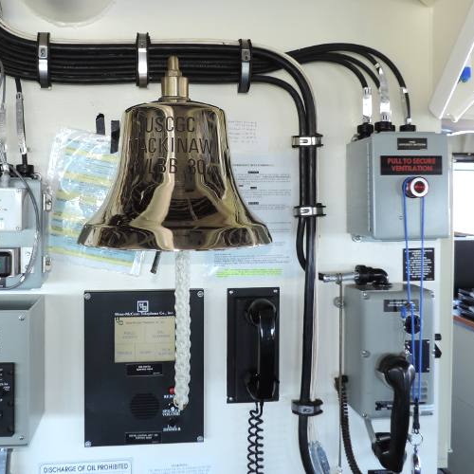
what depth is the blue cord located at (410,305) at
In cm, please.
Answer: 87.4 cm
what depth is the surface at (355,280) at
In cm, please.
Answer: 93.8 cm
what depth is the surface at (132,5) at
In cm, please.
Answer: 92.8 cm
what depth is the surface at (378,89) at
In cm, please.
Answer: 95.4 cm
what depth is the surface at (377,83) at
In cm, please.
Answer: 95.2 cm
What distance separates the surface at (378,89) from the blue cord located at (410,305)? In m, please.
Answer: 0.395 m
